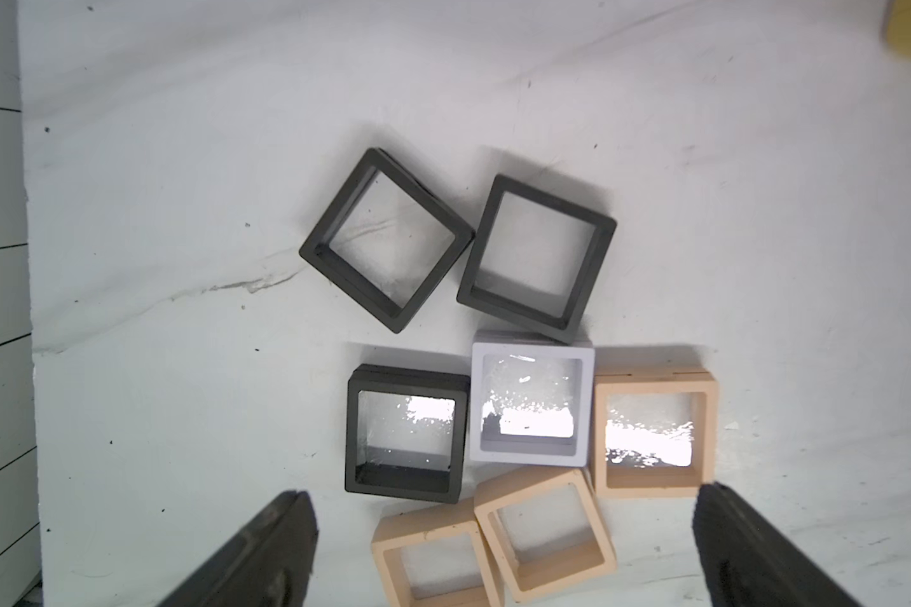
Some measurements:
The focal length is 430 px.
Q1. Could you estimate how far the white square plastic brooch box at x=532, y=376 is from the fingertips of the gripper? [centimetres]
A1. The white square plastic brooch box at x=532, y=376 lies roughly 16cm from the fingertips.

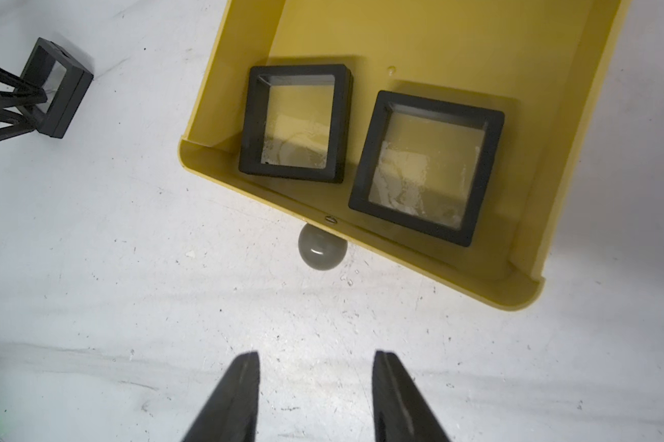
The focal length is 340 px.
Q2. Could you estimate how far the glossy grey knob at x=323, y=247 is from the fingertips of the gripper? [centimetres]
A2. The glossy grey knob at x=323, y=247 lies roughly 10cm from the fingertips.

